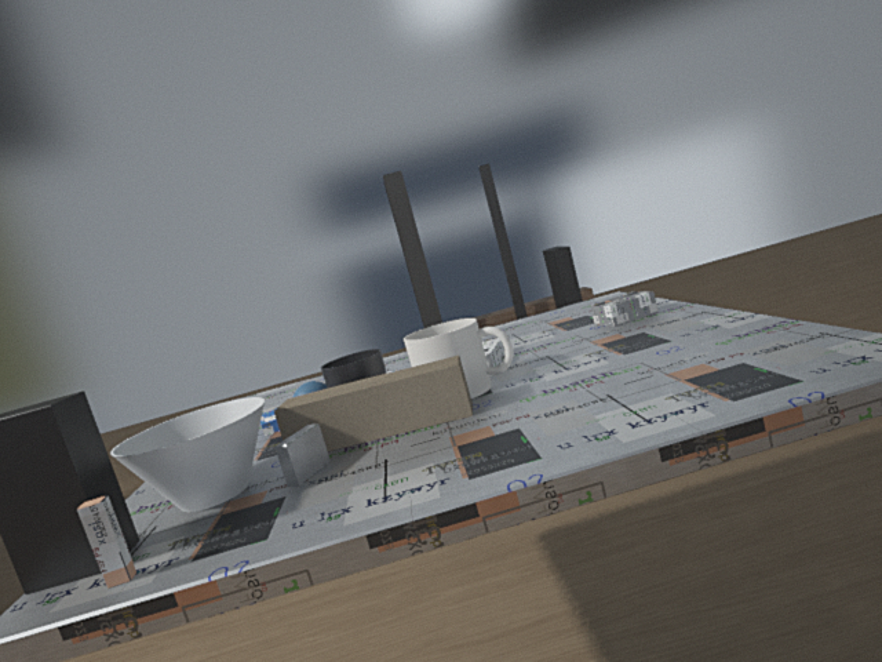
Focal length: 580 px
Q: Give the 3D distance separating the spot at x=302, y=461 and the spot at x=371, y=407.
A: about 0.098 metres
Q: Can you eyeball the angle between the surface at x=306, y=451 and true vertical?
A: about 0 degrees
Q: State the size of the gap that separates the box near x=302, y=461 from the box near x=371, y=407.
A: about 0.030 metres
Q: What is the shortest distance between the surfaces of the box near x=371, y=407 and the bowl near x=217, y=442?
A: about 0.016 metres
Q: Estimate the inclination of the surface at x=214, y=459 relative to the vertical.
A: about 27 degrees
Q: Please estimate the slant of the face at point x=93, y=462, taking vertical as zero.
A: about 0 degrees
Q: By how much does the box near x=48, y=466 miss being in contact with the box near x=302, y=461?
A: about 0.136 metres
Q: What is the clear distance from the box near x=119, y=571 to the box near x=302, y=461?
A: about 0.144 metres
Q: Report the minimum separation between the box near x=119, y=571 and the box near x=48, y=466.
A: about 0.023 metres
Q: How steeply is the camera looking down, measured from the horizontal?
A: about 8 degrees
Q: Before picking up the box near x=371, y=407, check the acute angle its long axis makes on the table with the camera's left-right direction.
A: about 3 degrees
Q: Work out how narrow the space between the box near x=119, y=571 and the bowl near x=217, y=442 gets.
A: about 0.067 metres
